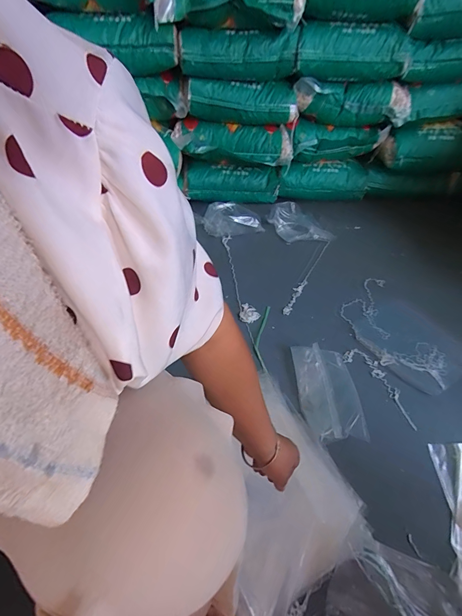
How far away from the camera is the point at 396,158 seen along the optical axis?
1180 millimetres

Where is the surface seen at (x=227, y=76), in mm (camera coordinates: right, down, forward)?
(-12, -755, 1062)

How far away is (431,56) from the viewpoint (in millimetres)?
1002

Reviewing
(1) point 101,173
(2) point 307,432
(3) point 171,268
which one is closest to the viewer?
(1) point 101,173

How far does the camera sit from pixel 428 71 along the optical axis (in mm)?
1014

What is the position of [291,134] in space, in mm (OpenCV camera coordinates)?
(220, -628, 1177)

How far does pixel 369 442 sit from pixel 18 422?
2.115ft

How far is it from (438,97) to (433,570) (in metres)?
1.295

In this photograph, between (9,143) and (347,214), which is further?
(347,214)

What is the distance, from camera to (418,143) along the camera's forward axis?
114.6 cm

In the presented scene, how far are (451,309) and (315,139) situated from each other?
735 mm

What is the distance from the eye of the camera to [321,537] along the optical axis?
21.28 inches

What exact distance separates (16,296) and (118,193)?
0.068m

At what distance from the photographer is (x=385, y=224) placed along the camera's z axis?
4.122ft

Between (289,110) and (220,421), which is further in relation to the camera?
(289,110)

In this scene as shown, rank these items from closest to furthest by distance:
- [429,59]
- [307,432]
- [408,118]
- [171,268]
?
1. [171,268]
2. [307,432]
3. [429,59]
4. [408,118]

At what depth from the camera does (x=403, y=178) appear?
49.53 inches

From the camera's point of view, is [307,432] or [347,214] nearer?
[307,432]

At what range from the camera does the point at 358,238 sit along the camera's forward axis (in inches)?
48.13

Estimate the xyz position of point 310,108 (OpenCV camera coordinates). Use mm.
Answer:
(274, -691, 1126)

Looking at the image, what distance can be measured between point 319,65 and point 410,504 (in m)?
1.204

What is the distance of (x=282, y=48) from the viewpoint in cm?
99.3

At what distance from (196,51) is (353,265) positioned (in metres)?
0.849
